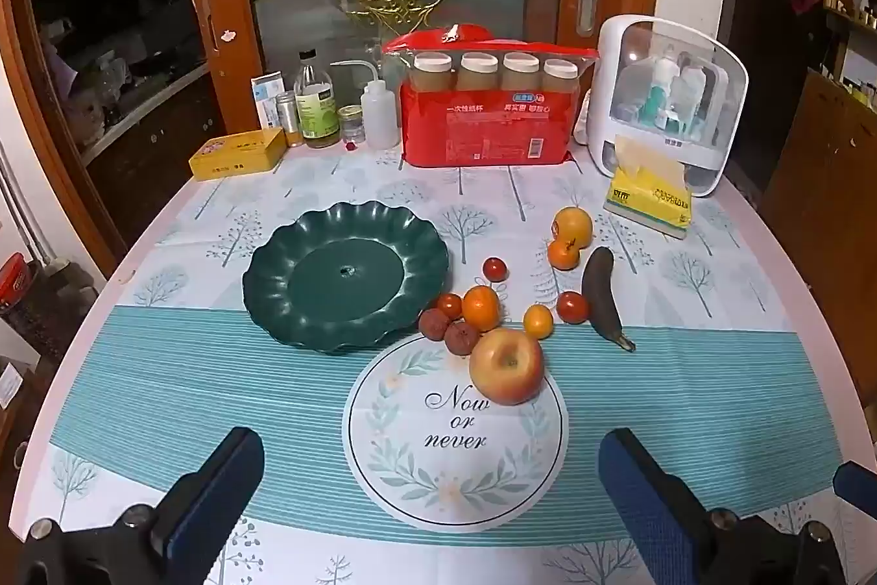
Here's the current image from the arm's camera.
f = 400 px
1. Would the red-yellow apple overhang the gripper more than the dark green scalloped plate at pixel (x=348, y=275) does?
No.
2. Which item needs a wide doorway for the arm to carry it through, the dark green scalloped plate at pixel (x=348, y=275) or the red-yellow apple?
The dark green scalloped plate.
